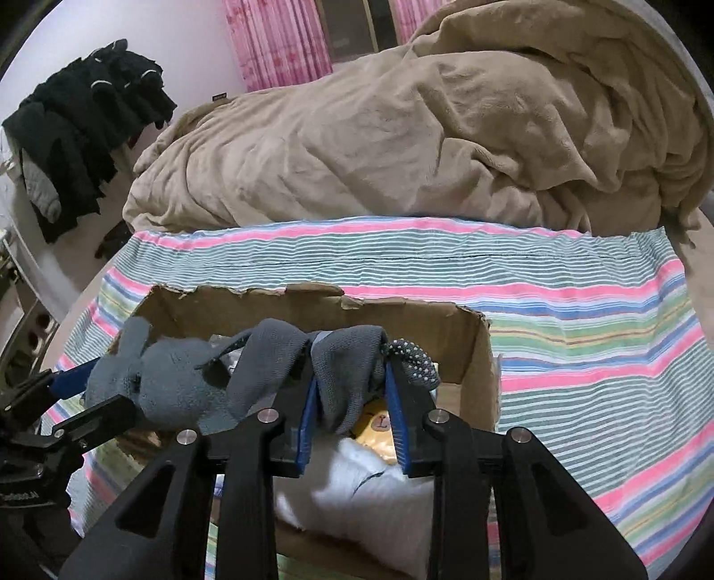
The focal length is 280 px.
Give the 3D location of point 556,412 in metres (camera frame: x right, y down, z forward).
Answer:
(0.130, 0.076, 0.128)

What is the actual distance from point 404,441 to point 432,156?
256mm

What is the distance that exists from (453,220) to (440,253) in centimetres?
4.6

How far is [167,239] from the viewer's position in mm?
353

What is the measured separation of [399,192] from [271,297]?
180mm

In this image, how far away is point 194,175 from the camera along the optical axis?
40.4 centimetres

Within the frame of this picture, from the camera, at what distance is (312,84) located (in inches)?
19.57

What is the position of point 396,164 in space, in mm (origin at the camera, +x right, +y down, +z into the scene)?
(45, -132, 259)

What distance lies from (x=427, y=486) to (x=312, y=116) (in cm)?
38.9

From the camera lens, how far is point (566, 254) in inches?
8.09

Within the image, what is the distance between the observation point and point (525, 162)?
0.23 m

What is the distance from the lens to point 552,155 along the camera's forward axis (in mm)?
204

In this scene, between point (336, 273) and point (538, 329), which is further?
point (336, 273)

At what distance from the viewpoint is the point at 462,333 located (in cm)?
13.4

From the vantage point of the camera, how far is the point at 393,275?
243 millimetres

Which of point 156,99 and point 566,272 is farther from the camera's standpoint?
point 156,99

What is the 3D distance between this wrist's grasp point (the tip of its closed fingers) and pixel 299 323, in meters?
0.05

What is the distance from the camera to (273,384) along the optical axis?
11.8 centimetres

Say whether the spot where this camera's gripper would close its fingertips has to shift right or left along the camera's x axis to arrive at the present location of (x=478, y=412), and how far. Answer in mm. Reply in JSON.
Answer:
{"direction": "right", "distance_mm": 54}

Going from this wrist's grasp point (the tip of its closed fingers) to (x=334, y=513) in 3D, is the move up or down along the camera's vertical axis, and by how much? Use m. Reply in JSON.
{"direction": "down", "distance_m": 0.046}

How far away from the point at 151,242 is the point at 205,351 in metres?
0.34

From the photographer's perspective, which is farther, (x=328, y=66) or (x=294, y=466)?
(x=328, y=66)

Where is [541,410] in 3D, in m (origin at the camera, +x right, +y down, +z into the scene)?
(0.118, 0.074, 0.131)

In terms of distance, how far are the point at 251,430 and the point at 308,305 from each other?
0.297 feet

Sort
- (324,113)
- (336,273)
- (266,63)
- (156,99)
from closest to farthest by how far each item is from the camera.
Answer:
(336,273), (324,113), (156,99), (266,63)

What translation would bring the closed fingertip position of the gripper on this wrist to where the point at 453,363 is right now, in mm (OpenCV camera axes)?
(57, 4, 19)

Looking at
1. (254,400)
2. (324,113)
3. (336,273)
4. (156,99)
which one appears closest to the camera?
(254,400)
